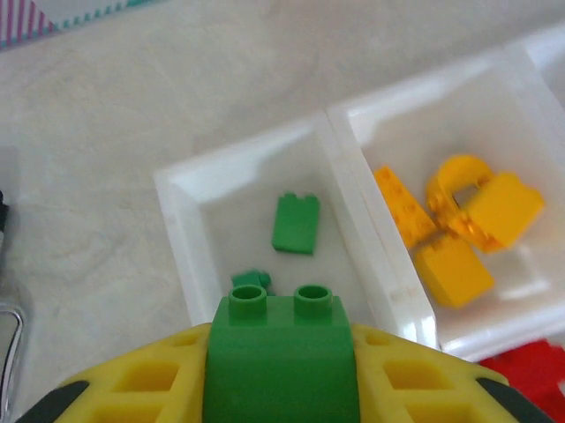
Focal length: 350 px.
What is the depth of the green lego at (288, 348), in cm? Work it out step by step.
Physical span ≈ 3.1 cm
Endpoints: (207, 348), (353, 348)
Apparent span = 353 - 207 = 146 px
Distance from the camera = focal length * physical span / apparent span = 350 * 3.1 / 146 = 7.4 cm
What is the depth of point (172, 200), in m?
0.22
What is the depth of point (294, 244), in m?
0.25
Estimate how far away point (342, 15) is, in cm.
33.3
